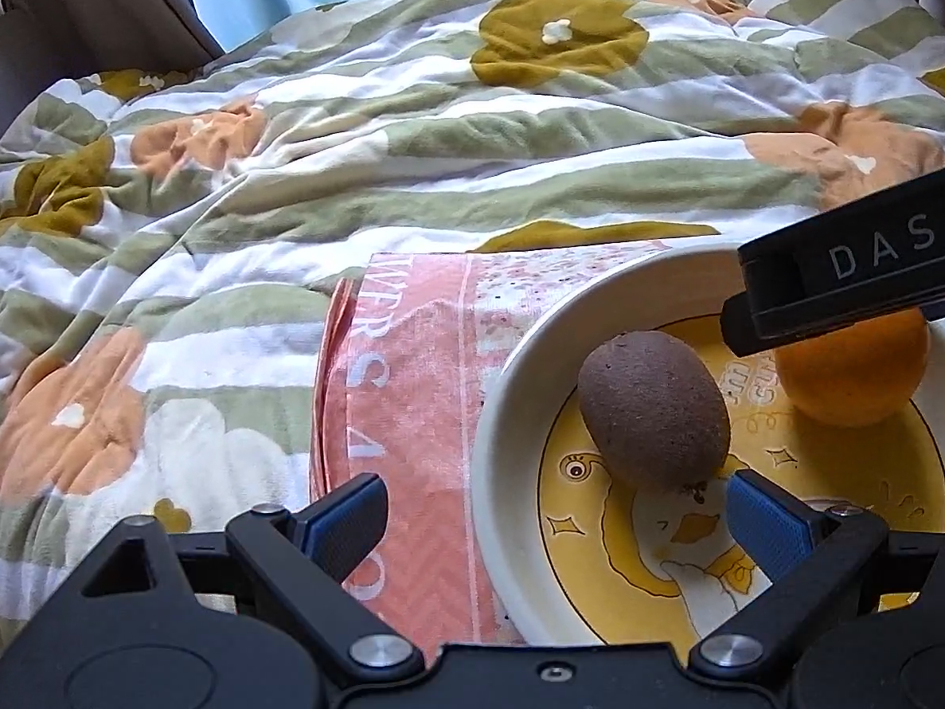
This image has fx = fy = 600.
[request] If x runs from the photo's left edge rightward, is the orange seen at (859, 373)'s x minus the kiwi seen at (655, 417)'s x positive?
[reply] yes
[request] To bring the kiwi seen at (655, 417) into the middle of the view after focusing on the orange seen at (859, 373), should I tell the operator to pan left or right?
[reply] left
